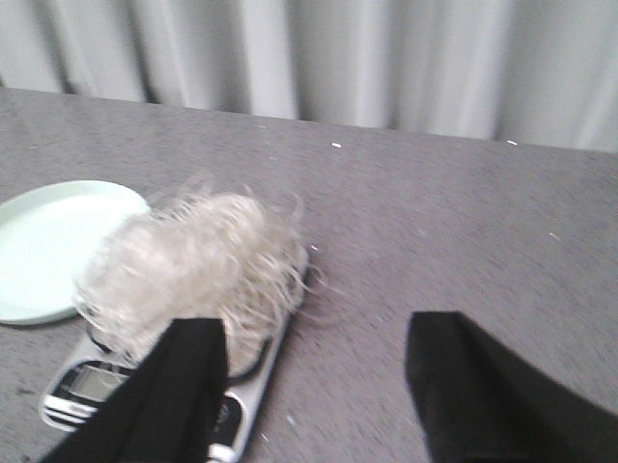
(1) Range to the spot at (135, 322)?
Solution: 32.8 centimeters
(2) Find the distance between the spot at (383, 435) and the camera.
Solution: 33.6 centimeters
(3) Camera-to-spot at (18, 101) range?
Solution: 68.6 centimeters
(4) Work out how far the spot at (223, 375) is from the camera's viewpoint.
Solution: 10.8 centimeters
(5) Which would the camera see as farther away: the spot at (459, 341) or the spot at (561, 201)?
Solution: the spot at (561, 201)
